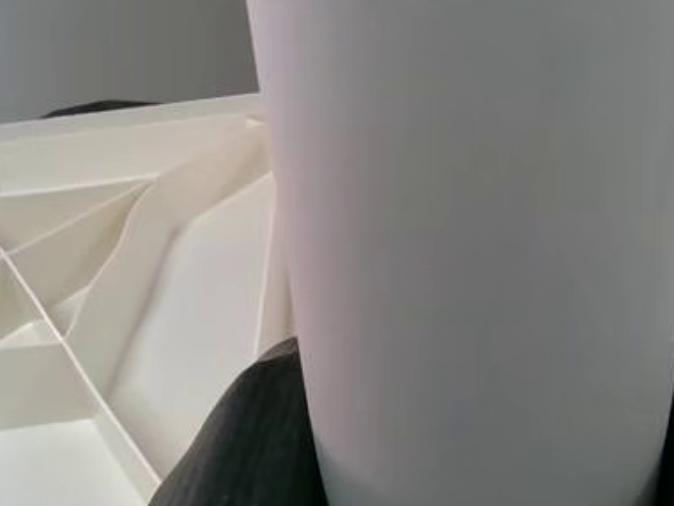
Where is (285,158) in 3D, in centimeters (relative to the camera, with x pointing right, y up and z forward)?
(-0.4, 0.8, 5.9)

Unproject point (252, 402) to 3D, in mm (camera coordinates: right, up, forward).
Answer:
(-8, -14, 68)

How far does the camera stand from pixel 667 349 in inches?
2.27

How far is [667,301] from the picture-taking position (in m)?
0.055

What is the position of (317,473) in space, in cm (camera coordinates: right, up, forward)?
(-0.2, -2.1, 6.9)

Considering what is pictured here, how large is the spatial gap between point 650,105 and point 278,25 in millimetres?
29

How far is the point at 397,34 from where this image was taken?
5.3 cm

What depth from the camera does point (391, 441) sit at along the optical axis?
0.197 ft

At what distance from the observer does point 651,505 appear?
65mm

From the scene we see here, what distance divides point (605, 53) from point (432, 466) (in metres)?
0.035

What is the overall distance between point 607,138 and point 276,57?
0.086 feet

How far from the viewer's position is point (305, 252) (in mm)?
59

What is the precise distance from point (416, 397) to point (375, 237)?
1.3 cm

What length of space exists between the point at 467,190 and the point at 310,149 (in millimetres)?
13

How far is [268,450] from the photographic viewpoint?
6.4 centimetres

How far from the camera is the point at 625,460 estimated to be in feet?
0.196

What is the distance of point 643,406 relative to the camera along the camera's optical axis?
0.059m
